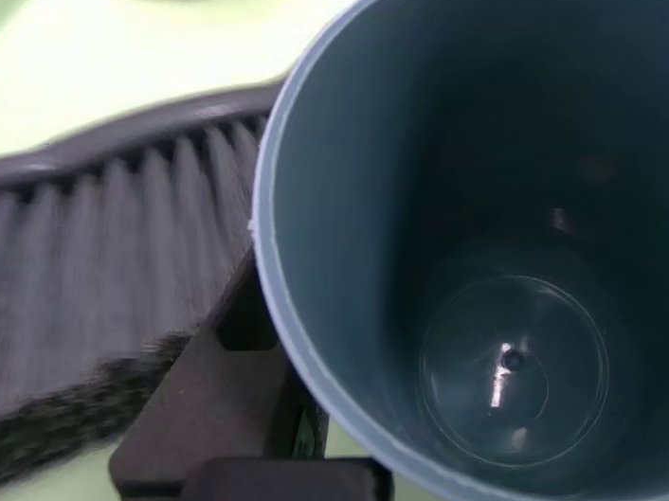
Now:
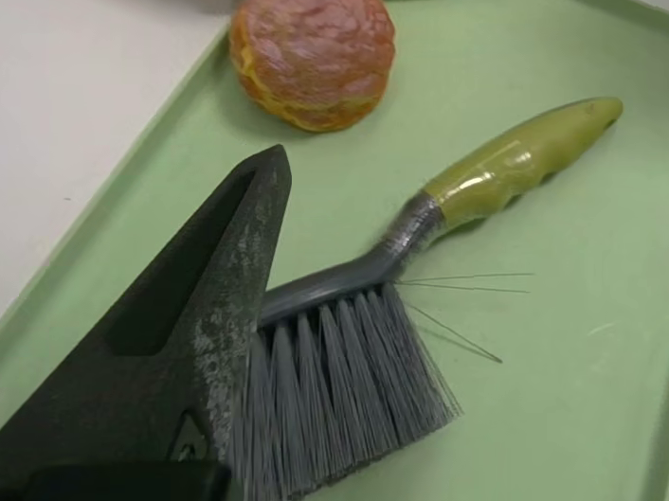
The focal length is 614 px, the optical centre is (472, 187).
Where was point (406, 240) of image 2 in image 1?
hidden
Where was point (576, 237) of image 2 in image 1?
hidden
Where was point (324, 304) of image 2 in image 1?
[213, 127]
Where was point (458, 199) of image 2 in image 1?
hidden
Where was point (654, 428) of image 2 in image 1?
hidden
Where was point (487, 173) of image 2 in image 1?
out of view
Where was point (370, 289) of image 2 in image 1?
hidden
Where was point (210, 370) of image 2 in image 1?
on the gripper
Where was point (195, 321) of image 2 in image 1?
on the gripper
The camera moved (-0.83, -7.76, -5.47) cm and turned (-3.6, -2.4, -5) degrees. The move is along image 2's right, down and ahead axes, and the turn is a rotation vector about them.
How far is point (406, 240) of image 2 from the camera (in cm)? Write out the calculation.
In image 1: hidden, so can't triangulate
Depth by eye ≈ 25.0 cm
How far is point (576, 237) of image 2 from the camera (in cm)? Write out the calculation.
In image 1: hidden, so can't triangulate
Depth by eye ≈ 29.2 cm
